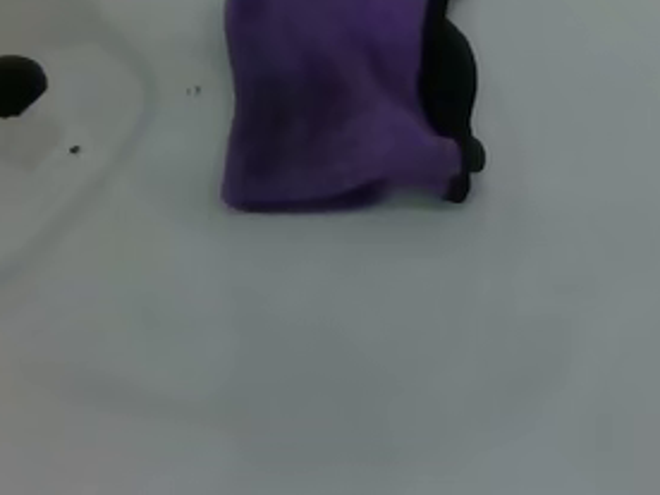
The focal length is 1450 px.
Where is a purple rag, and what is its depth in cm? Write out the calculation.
Position in the image: (352, 68)
Edges: (233, 71), (474, 71)
Apparent size = 474 - 233 = 241 px
Physical size: about 9.7 cm
Distance from the camera = focal length * physical size / apparent size = 1450 * 9.7 / 241 = 58.4 cm
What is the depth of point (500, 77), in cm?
58.9
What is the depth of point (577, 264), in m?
0.54
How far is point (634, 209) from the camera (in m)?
0.55
